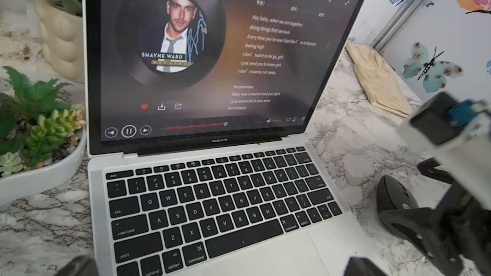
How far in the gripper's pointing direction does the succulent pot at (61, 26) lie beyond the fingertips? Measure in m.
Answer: 0.210 m.
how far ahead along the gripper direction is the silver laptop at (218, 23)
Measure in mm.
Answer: 208 mm.
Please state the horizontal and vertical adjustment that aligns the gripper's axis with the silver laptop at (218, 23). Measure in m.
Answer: 0.002 m to the left, 0.051 m up.
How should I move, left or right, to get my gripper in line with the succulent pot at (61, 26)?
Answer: Left.
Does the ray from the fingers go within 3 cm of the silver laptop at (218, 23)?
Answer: Nope.
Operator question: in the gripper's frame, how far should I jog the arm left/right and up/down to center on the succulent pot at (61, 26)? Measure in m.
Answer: 0.157 m to the left, 0.048 m up.
